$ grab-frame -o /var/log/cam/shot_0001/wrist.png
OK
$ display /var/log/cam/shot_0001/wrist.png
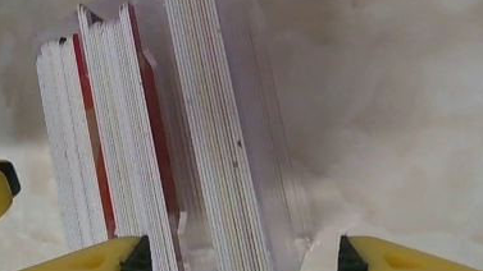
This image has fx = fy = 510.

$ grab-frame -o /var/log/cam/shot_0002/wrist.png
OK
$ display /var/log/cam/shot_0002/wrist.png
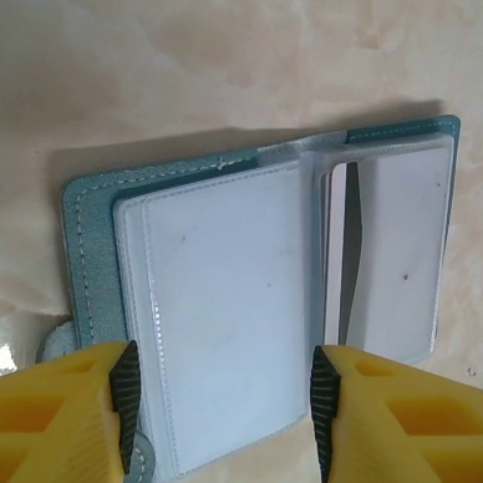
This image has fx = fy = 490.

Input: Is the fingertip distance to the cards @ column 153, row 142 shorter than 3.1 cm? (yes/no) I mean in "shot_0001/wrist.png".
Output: No
